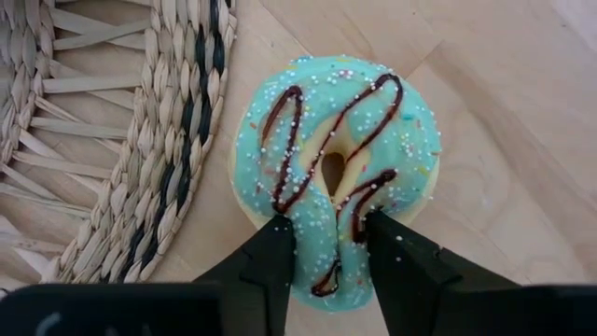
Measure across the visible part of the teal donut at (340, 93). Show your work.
Physical size ≈ 5.8 cm
Edges: (239, 127), (399, 213)
Size in pixels = √((399 - 239)² + (213 - 127)²) = 182 px
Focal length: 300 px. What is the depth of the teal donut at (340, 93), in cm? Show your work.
Depth = focal length · physical size / size in pixels = 300 · 5.8 / 182 = 9.6 cm
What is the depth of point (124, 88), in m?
0.11
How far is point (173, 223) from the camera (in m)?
0.11
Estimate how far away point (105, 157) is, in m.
0.11
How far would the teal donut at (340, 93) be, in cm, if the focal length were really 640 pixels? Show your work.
Depth = focal length · physical size / size in pixels = 640 · 5.8 / 182 = 20.4 cm
